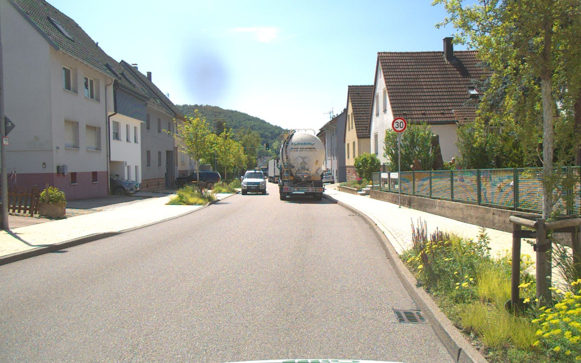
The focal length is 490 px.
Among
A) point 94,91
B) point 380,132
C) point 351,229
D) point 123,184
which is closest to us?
point 351,229

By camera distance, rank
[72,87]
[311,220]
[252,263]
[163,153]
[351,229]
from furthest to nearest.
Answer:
1. [163,153]
2. [72,87]
3. [311,220]
4. [351,229]
5. [252,263]

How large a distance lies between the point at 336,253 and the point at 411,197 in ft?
33.2

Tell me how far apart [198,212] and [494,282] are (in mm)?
15036

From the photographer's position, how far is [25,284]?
22.5ft

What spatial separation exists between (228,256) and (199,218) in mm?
7740

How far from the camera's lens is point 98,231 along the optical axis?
41.1 feet

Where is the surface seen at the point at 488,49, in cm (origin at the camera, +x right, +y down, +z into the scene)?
(175, -111, 443)

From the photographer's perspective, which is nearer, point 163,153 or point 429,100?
point 429,100

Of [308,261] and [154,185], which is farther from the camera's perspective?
[154,185]

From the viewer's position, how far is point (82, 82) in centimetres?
2618

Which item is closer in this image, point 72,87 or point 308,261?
point 308,261

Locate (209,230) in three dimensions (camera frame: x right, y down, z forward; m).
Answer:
(-2.30, 1.33, 13.08)

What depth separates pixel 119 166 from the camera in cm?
3340

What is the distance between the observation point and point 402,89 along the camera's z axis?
32.5 m

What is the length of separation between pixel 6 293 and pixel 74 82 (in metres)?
21.8

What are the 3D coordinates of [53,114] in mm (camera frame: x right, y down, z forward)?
(-11277, -2851, 22774)

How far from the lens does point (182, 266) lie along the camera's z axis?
8205mm

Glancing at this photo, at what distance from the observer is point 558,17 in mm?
3999

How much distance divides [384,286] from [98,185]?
2482 cm

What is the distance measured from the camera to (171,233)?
1232cm

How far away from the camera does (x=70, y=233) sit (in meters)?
11.9

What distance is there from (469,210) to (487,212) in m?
1.20
